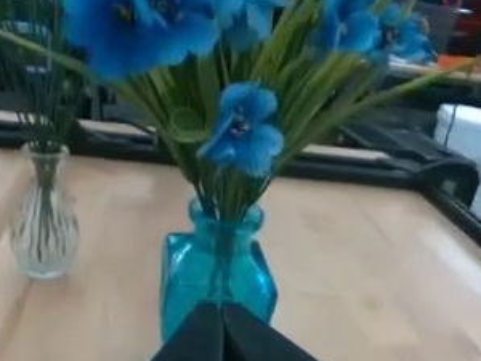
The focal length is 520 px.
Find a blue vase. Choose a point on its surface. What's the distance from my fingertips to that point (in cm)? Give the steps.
Where the fingertips would meet: pixel (221, 322), depth: about 10.9 cm
Blue vase: pixel (217, 270), depth: about 29.7 cm
Ahead = object depth - fingertip depth = 29.7 - 10.9 = 18.8 cm
Right of the fingertips: about 1.6 cm
Down from the fingertips: about 0.2 cm
Total distance = sqrt(ahead^2 + right^2 + down^2) = sqrt(18.8^2 + 1.6^2 + 0.2^2) = 18.9 cm
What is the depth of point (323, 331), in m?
0.43
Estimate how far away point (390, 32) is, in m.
0.22
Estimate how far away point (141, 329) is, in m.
0.41
